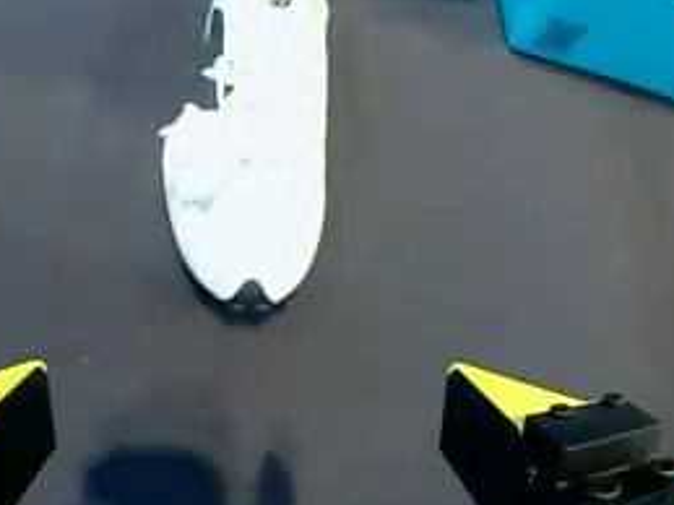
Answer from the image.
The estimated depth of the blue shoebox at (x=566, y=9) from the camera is 43.8 cm.
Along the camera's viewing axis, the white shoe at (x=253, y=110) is 31.9 cm out.
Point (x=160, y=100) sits 39.1 cm from the camera.
